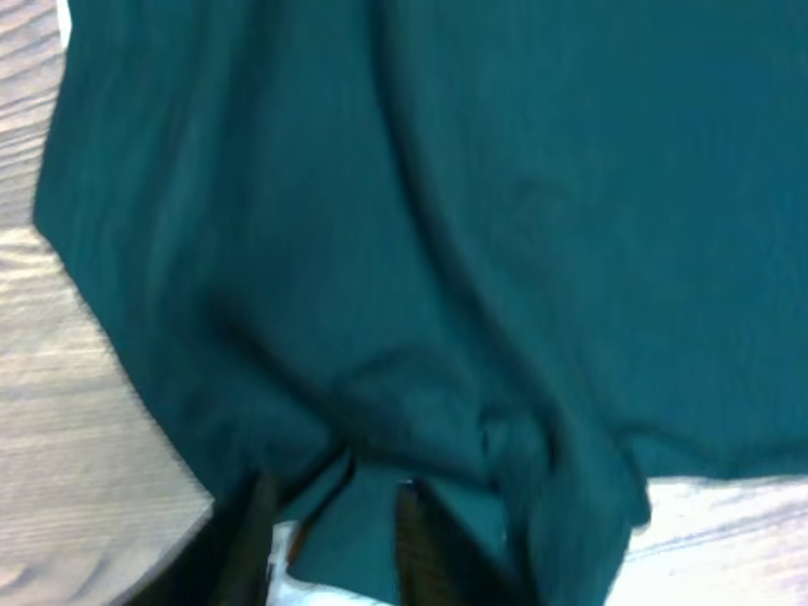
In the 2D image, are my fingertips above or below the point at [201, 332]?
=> below
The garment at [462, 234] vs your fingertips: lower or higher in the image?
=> higher
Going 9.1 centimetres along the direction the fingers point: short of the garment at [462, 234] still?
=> yes
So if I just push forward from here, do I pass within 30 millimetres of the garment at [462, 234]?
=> no
